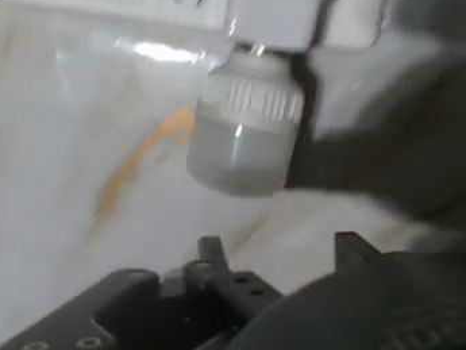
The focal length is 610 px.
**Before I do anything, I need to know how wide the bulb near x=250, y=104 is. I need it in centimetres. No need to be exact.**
Approx. 5 centimetres

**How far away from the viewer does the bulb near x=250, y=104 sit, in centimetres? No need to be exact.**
Approx. 27 centimetres

